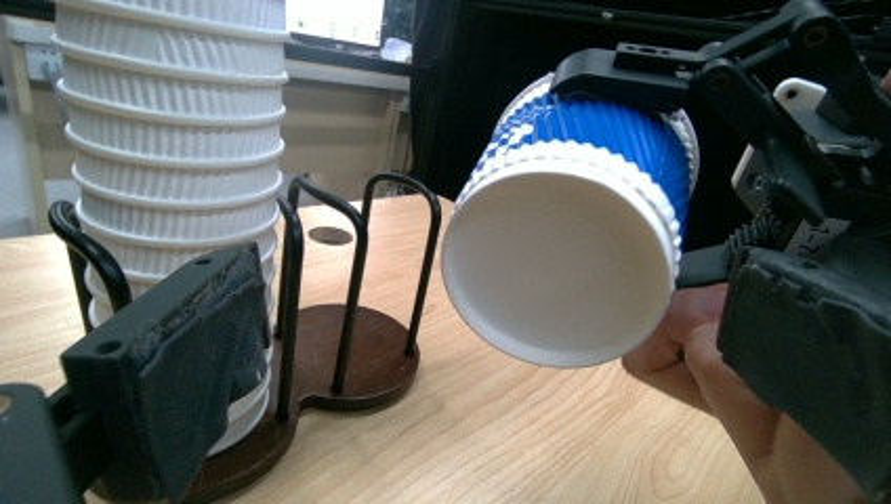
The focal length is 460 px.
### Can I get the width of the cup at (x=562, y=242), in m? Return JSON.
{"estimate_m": 0.050}

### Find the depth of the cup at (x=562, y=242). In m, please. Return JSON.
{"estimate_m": 0.103}

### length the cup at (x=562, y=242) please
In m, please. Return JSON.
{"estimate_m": 0.073}

